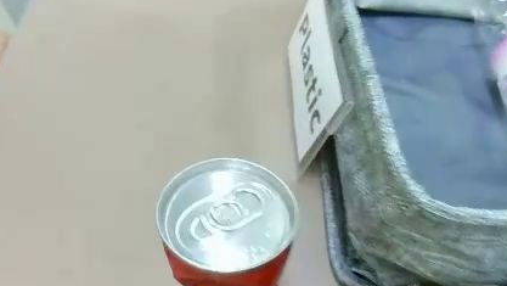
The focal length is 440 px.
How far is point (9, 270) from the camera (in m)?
0.295
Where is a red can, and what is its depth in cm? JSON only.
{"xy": [225, 262], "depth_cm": 14.7}
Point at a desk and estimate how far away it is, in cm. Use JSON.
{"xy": [65, 202], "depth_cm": 31.5}
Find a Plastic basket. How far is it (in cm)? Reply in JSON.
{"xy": [381, 239], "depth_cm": 20.8}
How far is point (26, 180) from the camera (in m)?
0.332
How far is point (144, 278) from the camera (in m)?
0.279
